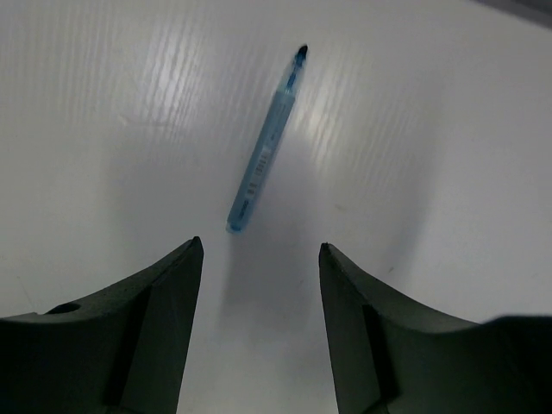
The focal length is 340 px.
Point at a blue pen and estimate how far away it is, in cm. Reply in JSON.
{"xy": [261, 159], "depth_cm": 19.1}
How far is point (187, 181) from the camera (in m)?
0.193
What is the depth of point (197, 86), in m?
0.180
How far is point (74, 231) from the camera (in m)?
0.198
